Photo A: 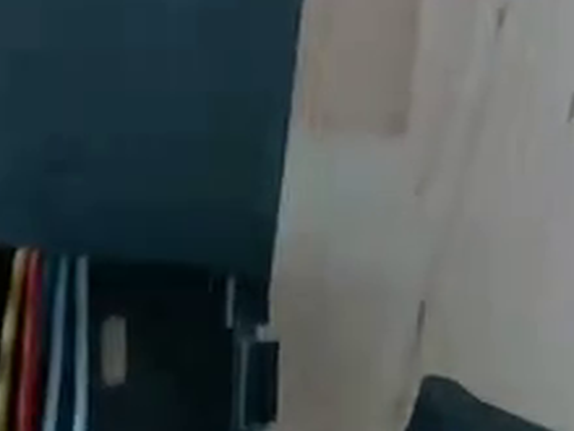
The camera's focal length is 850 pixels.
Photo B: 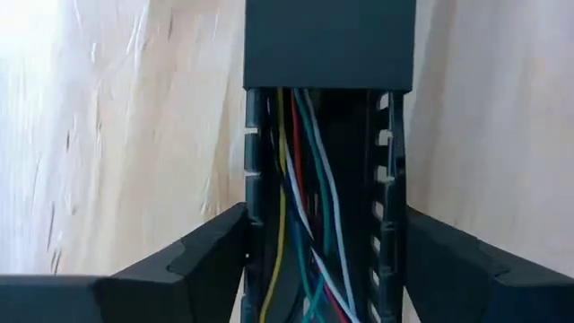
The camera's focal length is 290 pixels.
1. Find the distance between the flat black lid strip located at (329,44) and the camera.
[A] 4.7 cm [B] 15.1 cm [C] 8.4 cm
C
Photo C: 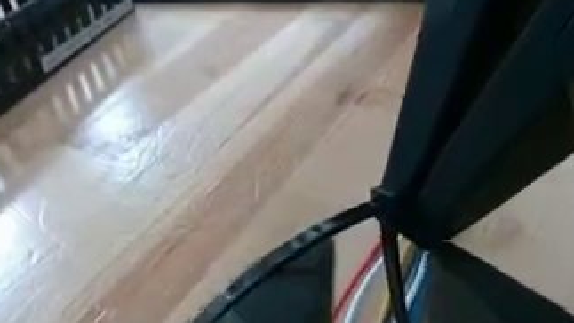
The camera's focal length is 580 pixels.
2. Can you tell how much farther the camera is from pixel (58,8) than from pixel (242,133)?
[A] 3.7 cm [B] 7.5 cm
B
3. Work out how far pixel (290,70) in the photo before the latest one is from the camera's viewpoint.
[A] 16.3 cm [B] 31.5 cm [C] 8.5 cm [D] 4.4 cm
C
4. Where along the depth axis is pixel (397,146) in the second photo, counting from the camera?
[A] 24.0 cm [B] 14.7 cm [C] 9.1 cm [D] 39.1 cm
C
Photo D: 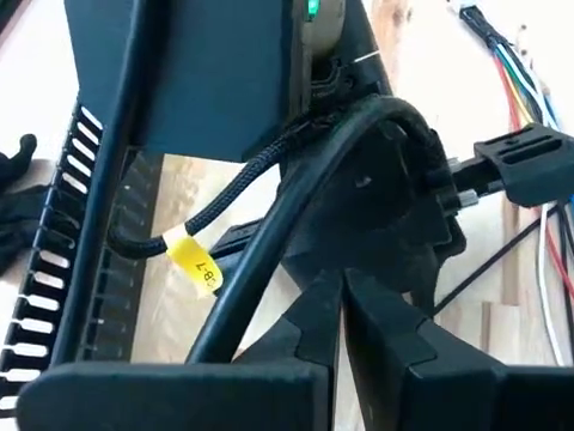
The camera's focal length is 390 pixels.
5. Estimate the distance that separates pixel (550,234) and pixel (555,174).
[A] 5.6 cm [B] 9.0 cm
B
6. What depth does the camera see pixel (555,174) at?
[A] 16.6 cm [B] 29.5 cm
A
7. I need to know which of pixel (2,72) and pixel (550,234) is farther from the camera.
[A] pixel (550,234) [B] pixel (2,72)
B
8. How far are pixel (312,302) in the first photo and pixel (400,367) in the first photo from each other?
2.2 cm.
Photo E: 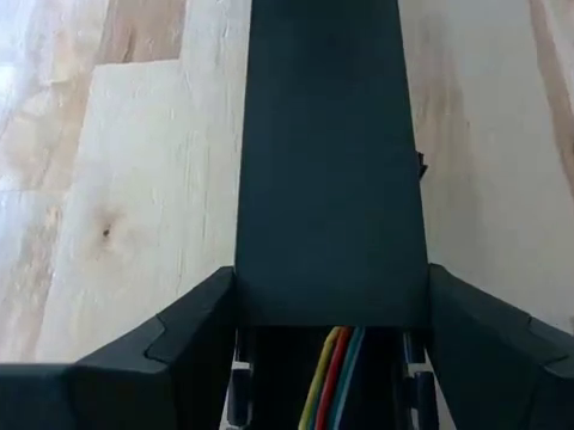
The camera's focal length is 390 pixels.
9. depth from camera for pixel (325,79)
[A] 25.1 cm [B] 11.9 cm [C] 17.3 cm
B
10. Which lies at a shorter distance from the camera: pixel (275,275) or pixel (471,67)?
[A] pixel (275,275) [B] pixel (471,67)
A
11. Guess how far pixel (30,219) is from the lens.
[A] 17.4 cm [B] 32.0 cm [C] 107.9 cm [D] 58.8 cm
A
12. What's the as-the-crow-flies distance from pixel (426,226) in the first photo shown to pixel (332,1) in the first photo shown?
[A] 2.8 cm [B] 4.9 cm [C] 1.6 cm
B
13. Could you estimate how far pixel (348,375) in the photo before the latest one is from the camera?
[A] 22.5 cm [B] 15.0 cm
A
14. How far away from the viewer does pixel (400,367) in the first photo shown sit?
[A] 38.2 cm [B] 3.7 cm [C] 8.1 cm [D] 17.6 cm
D
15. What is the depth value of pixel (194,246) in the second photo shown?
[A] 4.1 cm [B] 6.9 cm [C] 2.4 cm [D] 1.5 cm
B
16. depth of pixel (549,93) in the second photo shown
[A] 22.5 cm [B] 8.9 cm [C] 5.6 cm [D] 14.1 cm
D
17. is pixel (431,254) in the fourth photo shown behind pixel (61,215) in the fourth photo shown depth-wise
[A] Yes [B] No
B
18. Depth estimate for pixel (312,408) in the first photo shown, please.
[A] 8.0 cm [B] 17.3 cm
B
